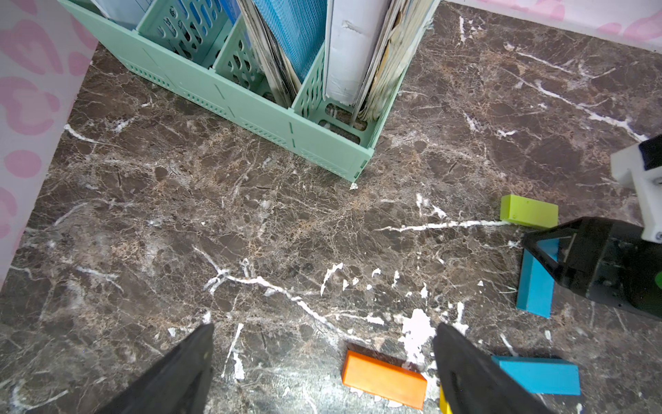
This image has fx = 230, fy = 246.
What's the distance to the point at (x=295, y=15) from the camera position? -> 18.2 cm
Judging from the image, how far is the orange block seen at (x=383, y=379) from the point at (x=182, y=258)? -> 26.0 cm
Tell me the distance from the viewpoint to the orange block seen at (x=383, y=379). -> 25.2 cm
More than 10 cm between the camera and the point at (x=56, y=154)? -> Yes
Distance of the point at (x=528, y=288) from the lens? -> 26.8 cm
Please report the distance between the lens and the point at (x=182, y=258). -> 27.2 cm
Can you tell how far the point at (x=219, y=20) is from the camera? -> 29.9 cm
